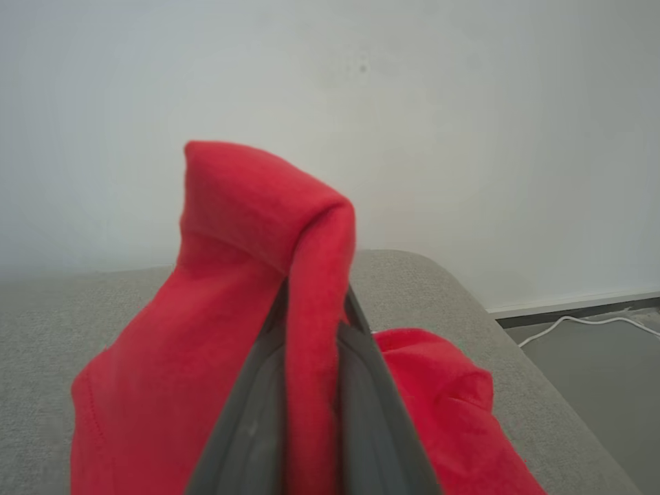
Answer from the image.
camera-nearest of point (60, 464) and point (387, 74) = point (60, 464)
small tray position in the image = Not in this picture.
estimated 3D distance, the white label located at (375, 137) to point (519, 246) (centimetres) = White label not found.
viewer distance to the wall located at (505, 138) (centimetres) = 52.6
